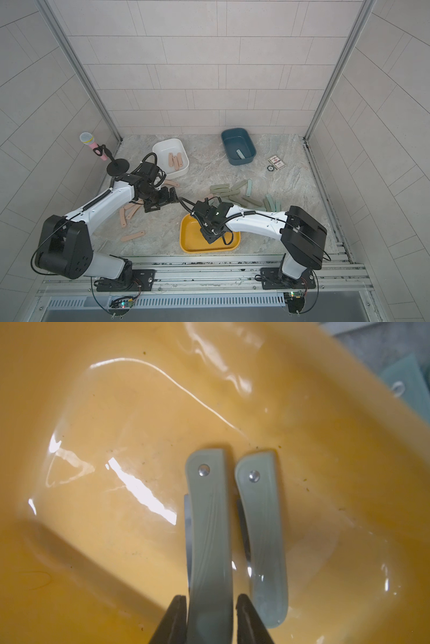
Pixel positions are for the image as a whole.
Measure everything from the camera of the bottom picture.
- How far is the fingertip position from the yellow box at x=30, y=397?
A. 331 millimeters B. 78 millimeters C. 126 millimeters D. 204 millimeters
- C
